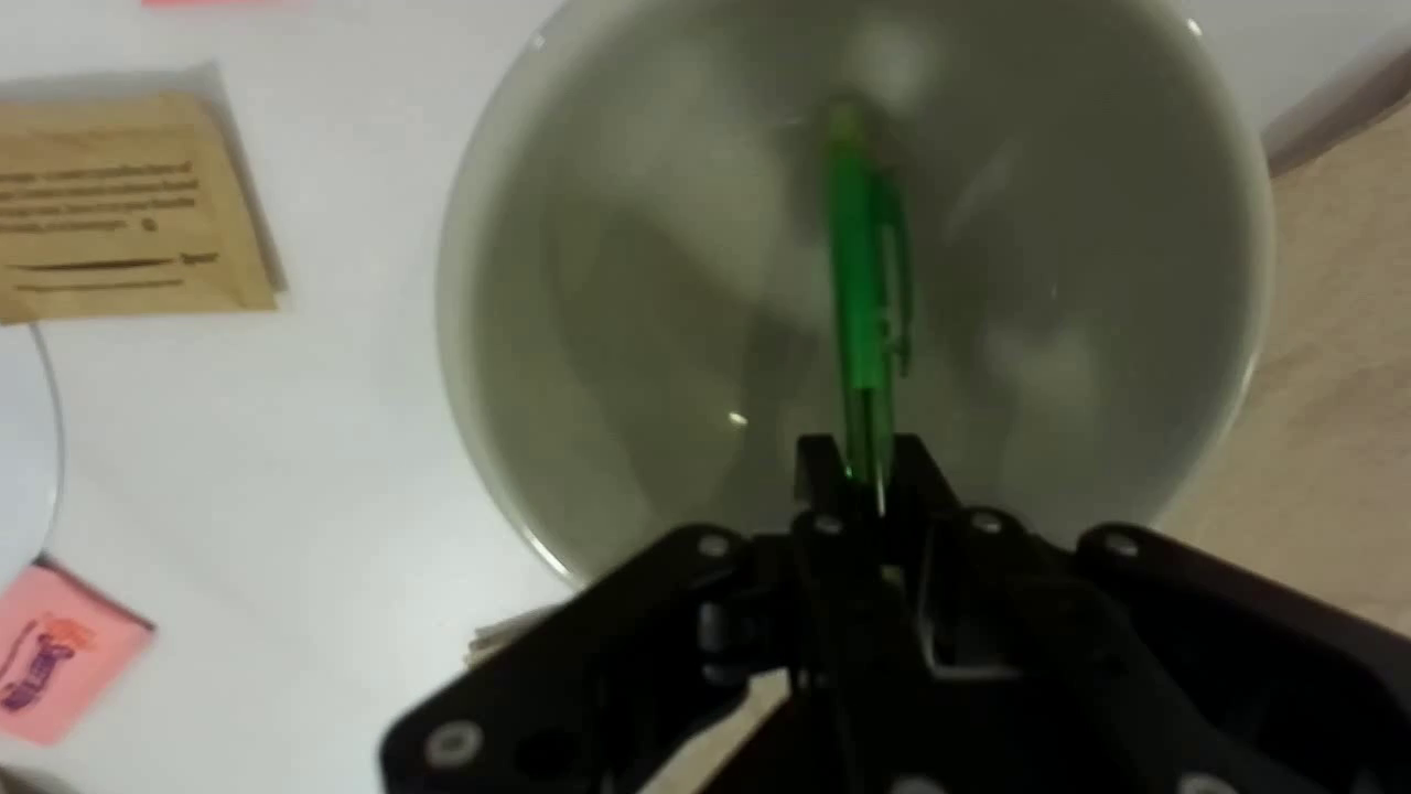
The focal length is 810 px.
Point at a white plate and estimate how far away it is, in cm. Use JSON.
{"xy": [27, 395], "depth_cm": 18.7}
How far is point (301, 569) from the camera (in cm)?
21.2
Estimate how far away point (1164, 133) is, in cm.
13.0
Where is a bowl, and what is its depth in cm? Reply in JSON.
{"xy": [634, 301], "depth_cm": 17.1}
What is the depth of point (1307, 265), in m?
0.192
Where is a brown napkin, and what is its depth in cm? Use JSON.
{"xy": [125, 216], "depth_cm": 17.1}
